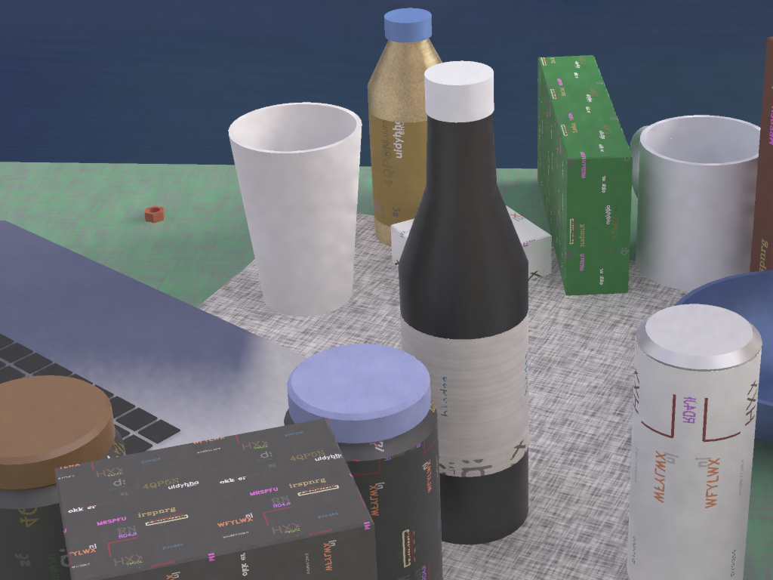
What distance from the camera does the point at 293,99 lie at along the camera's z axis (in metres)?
1.34

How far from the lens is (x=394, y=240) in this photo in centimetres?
101.5

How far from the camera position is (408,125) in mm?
1003

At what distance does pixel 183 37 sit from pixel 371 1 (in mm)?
165

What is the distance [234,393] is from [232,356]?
42mm

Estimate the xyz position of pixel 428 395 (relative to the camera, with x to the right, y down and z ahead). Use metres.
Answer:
(0.017, 0.044, 0.652)

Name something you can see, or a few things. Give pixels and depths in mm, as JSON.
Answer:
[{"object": "cup", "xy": [300, 202], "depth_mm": 924}, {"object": "can", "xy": [692, 443], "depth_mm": 663}]

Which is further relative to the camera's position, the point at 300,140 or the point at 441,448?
the point at 300,140

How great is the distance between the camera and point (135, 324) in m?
0.94

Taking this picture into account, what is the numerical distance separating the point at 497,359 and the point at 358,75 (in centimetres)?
64.7

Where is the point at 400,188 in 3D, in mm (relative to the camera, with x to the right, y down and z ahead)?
(9, -66, 1025)

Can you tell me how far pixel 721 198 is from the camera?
3.102ft

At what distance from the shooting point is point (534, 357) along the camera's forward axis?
914mm

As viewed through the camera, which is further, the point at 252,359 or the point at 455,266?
the point at 252,359

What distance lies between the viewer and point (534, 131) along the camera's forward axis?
1.32 metres

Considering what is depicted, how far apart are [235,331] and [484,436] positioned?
0.808 ft

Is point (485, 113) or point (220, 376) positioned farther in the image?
point (220, 376)

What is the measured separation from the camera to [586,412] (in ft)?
2.82
